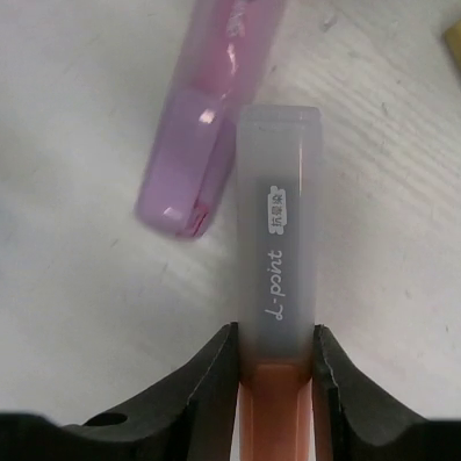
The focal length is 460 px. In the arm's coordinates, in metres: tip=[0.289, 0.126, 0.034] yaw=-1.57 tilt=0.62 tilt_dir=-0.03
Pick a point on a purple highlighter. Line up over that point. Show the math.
Purple highlighter: pixel (222, 58)
Where the gripper would land: (277, 336)
Offset right in the image ≈ -0.016 m
Offset up in the image ≈ 0.084 m
Image right, in the arm's axes = (cos(yaw), sin(yaw)) = (cos(-1.57), sin(-1.57)) = (0.001, -1.000)
Image up, in the arm's axes = (-sin(yaw), cos(yaw)) = (1.000, 0.001)
Move = offset right · image right + offset up · image up = -0.016 · (0.001, -1.000) + 0.084 · (1.000, 0.001) = (0.084, 0.016) m
Target = tip + move = (0.289, 0.126) + (0.084, 0.016) = (0.373, 0.142) m
Length of the move = √(0.084² + 0.016²) = 0.086 m
Lined up before the move (within 0.02 m)? 0.086 ≥ 0.02, so no
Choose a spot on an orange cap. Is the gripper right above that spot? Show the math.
Orange cap: pixel (274, 395)
Where the gripper would land: (277, 336)
Offset right in the image ≈ -0.001 m
Offset up in the image ≈ -0.012 m
Image right, in the arm's axes = (cos(yaw), sin(yaw)) = (cos(-1.57), sin(-1.57)) = (0.001, -1.000)
Image up, in the arm's axes = (-sin(yaw), cos(yaw)) = (1.000, 0.001)
Move = offset right · image right + offset up · image up = -0.001 · (0.001, -1.000) + (-0.012) · (1.000, 0.001) = (-0.012, 0.001) m
Target = tip + move = (0.289, 0.126) + (-0.012, 0.001) = (0.277, 0.127) m
Length of the move = √((-0.012)² + 0.001²) = 0.012 m
Lined up (within 0.02 m)? 0.012 < 0.02, so yes
